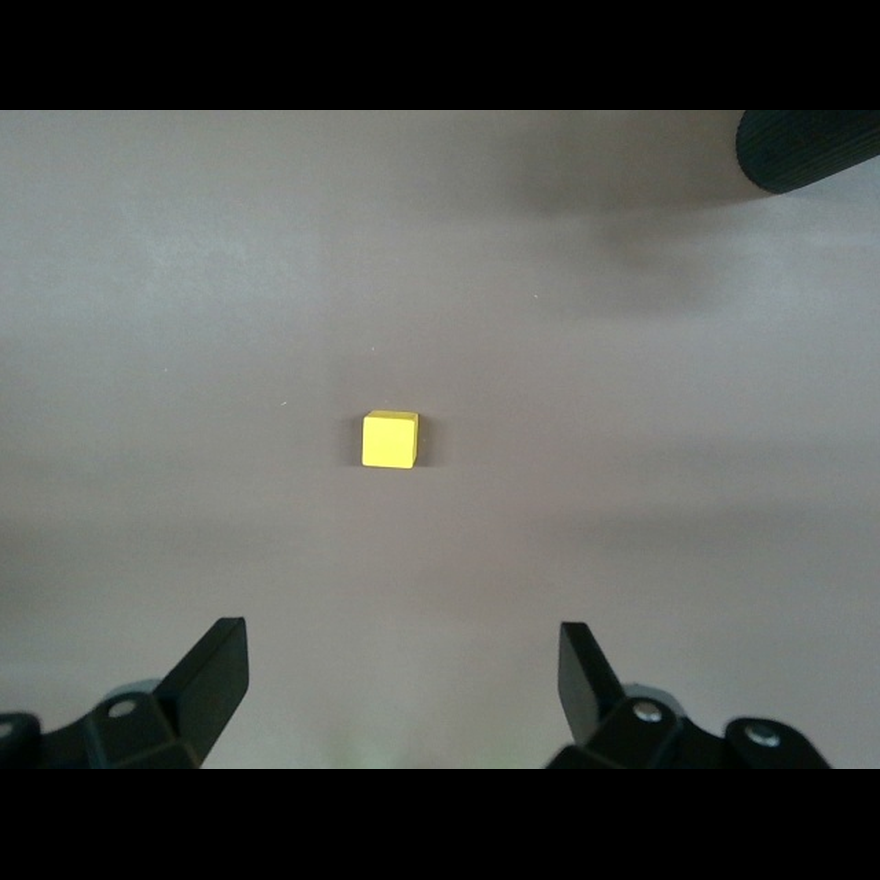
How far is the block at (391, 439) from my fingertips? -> 35.9 cm
